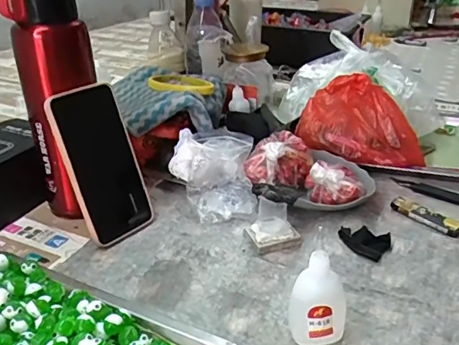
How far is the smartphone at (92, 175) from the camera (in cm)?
50.4
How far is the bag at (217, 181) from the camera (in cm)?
57.4
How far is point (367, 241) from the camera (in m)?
0.490
